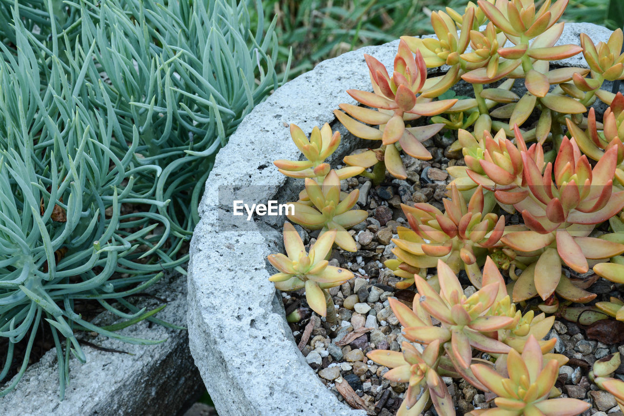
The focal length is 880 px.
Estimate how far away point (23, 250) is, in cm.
46.9
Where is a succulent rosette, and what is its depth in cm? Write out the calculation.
Pixel: (392, 113)
Edge pixels: (376, 163), (409, 48)
Size in the image = √((409 - 376)² + (163 - 48)²) = 120 px
Actual size ≈ 6.5 cm
Distance from the camera = focal length · actual size / size in the image = 880 · 6.5 / 120 = 47.7 cm
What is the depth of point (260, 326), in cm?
43.4
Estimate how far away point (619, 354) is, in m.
0.440
